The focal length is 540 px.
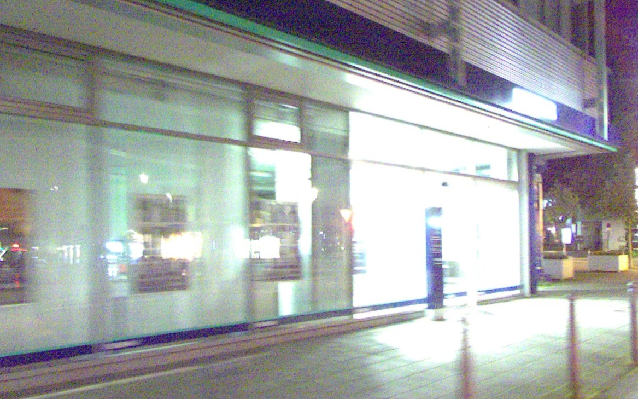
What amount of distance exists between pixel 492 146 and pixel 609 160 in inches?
1700

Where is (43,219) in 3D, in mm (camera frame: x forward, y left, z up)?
(5709, 3068, -200)

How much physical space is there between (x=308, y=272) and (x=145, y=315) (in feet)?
11.0

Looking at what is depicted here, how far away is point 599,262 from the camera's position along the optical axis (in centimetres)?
2560

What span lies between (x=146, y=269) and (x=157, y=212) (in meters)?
0.70

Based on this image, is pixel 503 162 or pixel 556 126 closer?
pixel 556 126

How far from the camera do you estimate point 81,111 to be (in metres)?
5.47

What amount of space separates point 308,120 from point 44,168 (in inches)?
151

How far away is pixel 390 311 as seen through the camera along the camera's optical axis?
944 cm

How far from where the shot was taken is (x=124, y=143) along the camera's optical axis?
6.54 metres

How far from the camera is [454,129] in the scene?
1150 cm

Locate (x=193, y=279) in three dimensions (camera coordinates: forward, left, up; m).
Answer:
(7.18, 1.70, -1.04)

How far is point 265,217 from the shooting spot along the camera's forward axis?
26.5 ft

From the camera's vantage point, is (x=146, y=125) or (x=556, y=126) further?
(x=556, y=126)

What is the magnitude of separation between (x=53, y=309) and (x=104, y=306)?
0.62 meters

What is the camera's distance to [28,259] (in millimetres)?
5353

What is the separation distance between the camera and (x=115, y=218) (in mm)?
6337

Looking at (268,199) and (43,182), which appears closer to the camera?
(43,182)

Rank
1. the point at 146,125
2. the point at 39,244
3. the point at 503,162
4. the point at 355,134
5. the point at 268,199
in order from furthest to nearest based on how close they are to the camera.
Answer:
the point at 503,162 > the point at 355,134 > the point at 268,199 > the point at 146,125 > the point at 39,244

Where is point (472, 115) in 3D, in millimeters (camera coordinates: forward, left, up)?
(10365, -2717, 1433)

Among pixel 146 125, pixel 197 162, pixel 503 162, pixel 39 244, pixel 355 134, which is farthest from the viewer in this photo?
pixel 503 162

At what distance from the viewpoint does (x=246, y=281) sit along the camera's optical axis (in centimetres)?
754

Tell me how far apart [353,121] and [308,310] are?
10.2 feet
